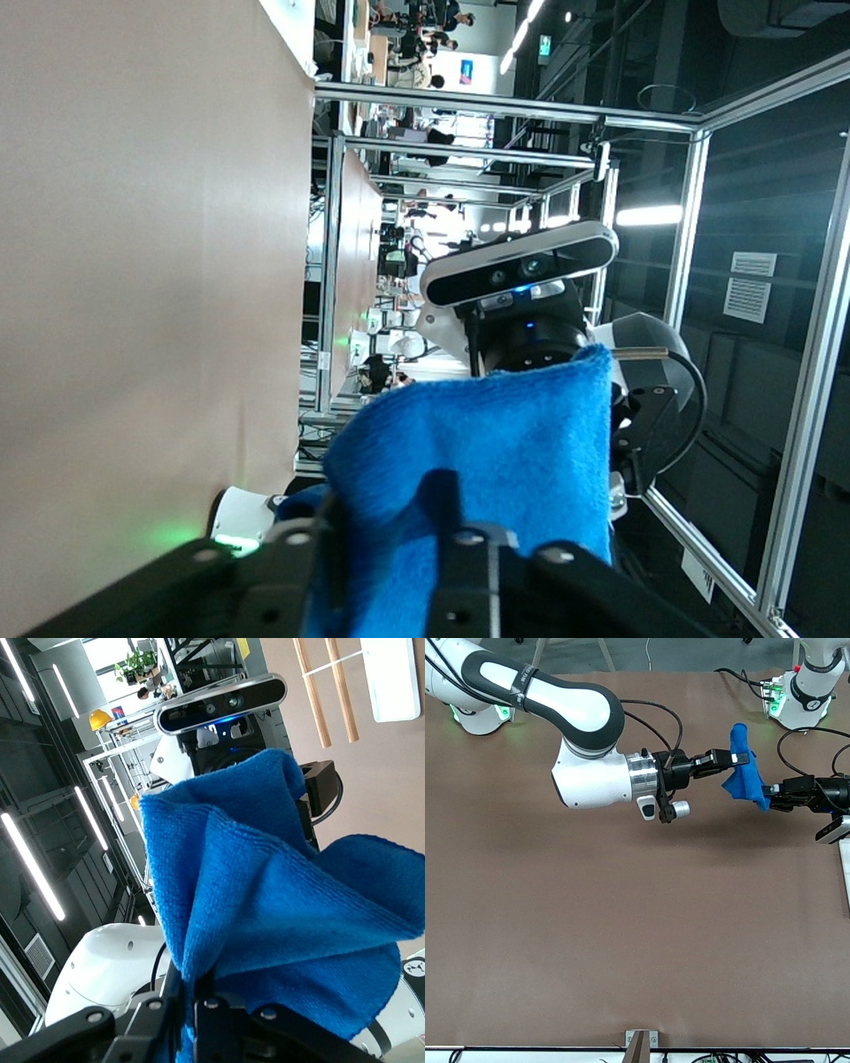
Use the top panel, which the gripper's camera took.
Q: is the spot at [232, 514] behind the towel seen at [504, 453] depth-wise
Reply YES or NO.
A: YES
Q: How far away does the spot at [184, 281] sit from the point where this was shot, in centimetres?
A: about 76.5 cm
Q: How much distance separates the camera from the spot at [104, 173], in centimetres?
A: about 55.0 cm
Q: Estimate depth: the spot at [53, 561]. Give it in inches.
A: about 20.1 in
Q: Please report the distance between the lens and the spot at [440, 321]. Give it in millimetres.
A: about 318 mm
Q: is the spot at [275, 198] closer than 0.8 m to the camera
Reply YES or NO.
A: NO
